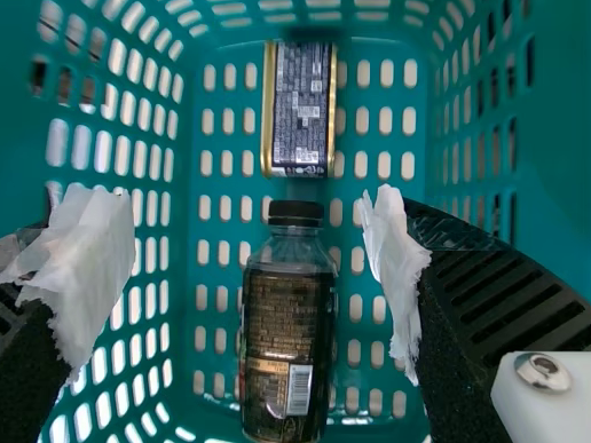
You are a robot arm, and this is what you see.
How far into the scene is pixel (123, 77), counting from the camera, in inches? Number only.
11
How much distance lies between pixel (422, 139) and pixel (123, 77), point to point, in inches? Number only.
9
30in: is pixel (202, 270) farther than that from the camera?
Nope
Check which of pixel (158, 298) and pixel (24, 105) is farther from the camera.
pixel (158, 298)
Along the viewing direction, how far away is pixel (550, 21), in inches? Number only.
7
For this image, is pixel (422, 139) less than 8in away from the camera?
Nope
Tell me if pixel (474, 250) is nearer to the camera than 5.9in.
Yep
